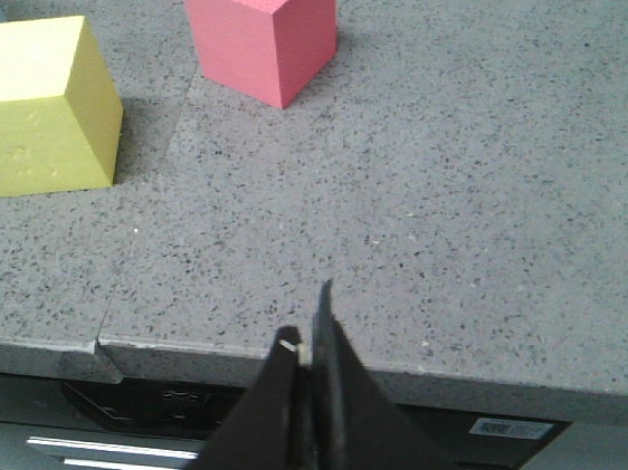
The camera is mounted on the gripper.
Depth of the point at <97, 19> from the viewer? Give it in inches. 14.6 inches.
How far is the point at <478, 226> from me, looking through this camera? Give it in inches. 10.4 inches.
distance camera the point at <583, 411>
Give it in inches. 9.2 inches.
